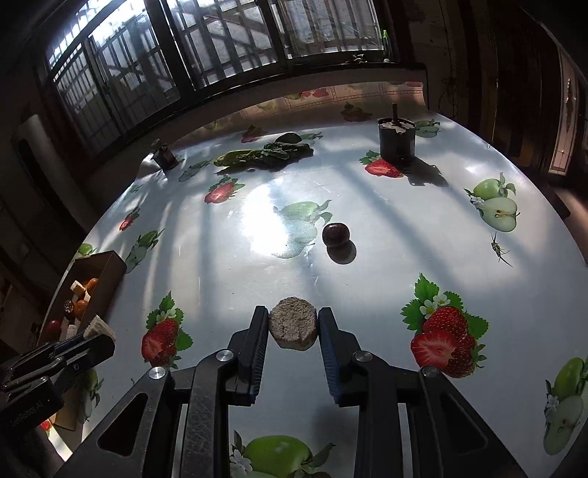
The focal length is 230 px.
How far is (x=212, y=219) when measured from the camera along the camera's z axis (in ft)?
1.012

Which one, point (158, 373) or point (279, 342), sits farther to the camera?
point (279, 342)

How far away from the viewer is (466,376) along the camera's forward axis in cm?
10.9

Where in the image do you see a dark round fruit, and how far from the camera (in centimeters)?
[336,233], 20.8 centimeters

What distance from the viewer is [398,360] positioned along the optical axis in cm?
13.7

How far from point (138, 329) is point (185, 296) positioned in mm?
78

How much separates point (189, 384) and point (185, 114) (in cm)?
140.9

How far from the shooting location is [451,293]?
15.4 cm

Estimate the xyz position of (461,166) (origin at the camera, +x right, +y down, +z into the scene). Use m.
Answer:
(0.261, -0.133, 0.252)

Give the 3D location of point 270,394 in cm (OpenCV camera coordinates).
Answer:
(-1.5, 10.5, 14.4)

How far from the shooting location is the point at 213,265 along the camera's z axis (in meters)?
0.247

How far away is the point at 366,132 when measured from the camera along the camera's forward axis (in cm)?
38.9

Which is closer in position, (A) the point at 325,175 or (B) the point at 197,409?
(B) the point at 197,409

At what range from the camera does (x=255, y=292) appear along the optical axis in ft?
0.686

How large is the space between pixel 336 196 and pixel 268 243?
0.106 meters

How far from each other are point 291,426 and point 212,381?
10.4 centimetres

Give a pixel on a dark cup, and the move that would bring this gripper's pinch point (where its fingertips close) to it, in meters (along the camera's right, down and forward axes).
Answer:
[397, 141], offset (0.151, -0.197, 0.138)

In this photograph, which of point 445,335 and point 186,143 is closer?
point 445,335

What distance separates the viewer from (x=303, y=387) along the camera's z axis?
143 mm
